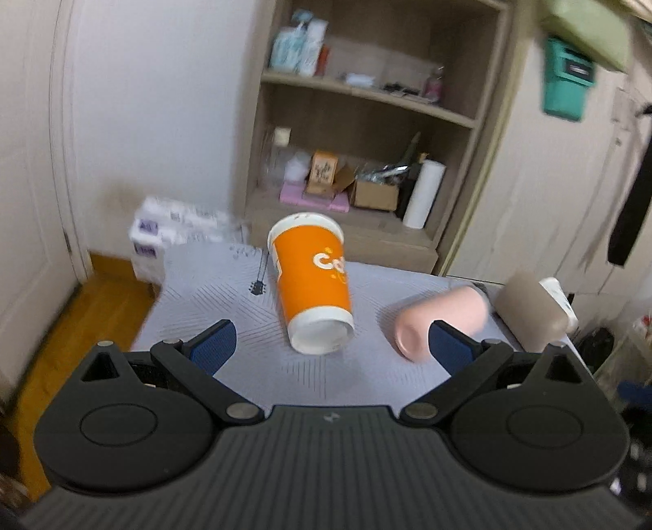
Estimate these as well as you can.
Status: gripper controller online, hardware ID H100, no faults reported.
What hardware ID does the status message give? H100
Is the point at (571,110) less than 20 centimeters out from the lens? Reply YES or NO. NO.
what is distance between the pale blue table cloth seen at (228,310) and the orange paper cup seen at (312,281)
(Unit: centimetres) Around 10.2 centimeters.
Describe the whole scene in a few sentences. A black gripper reaches toward a table covered with a pale cloth, where an orange and white paper cup, a pink cylindrical object and a beige one are sitting. Behind the table is a wooden shelf unit holding bottles, small boxes and a white roll. There is a white door and wooden floor on the left, and pale cabinet doors on the right.
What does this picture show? It shows a gripper's view of a cloth-covered table with a paper cup and other objects on it, in front of a wooden shelf unit.
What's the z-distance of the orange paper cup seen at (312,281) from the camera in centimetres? Somewhere near 27.3 centimeters.
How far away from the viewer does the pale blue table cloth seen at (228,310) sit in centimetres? Depth: 30.4 centimeters.
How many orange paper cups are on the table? There is one orange paper cup on the table.
